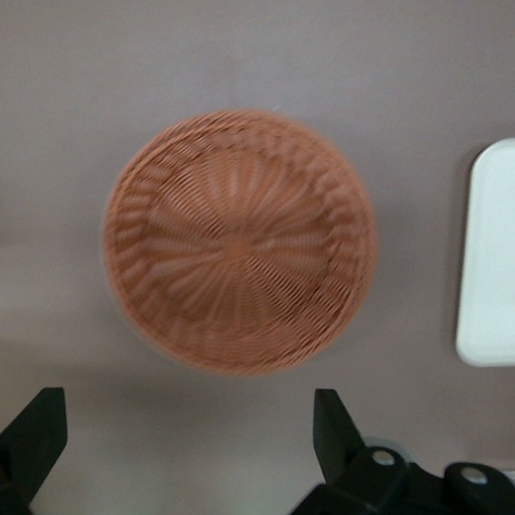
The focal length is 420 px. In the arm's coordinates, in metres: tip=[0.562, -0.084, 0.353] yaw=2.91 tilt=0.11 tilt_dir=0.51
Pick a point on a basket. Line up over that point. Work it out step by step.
Basket: at (240, 241)
Where the gripper would land: (236, 235)
Error right in the picture ≈ 0.005 m
Error up in the picture ≈ -0.008 m
Picture right, in the arm's axes = (cos(yaw), sin(yaw)) = (cos(2.91), sin(2.91)) = (-0.973, 0.230)
Picture up, in the arm's axes = (-sin(yaw), cos(yaw)) = (-0.230, -0.973)
Move = error right × picture right + error up × picture up = 0.005 × (-0.973, 0.230) + (-0.008) × (-0.230, -0.973) = (-0.003, 0.009) m
Target = tip + move = (0.562, -0.084) + (-0.003, 0.009) = (0.559, -0.075) m
Length of the move = √((-0.003)² + 0.009²) = 0.009 m
Lined up before the move (within 0.02 m)? 0.009 < 0.02, so yes
